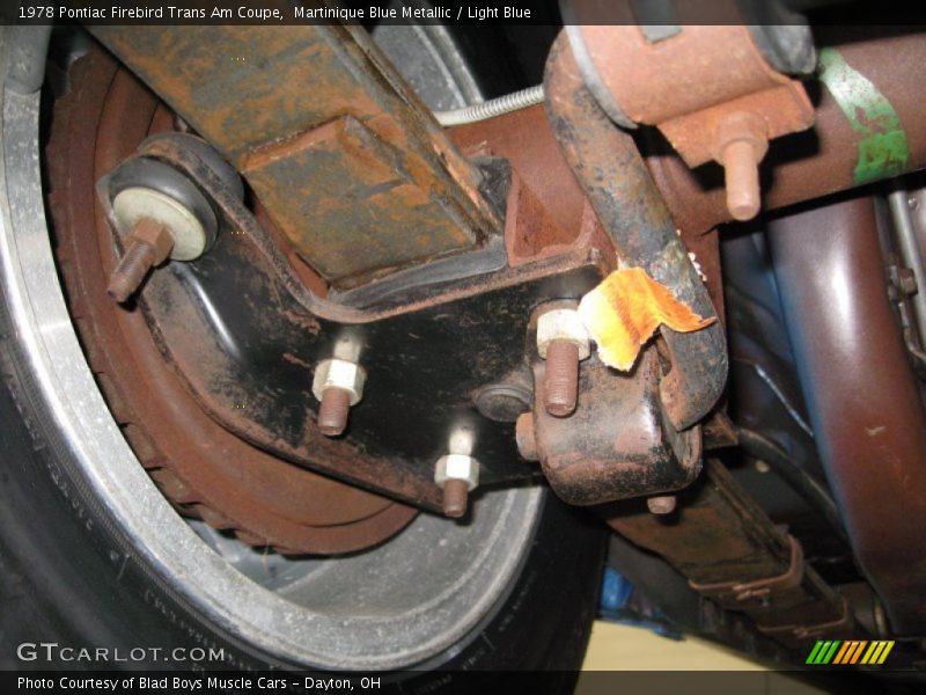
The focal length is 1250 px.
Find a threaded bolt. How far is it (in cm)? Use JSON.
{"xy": [742, 160], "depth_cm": 45.7}
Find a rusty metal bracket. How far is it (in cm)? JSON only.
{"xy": [396, 344], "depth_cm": 61.8}
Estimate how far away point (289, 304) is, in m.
0.614
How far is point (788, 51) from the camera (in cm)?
43.5
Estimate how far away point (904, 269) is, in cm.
73.5
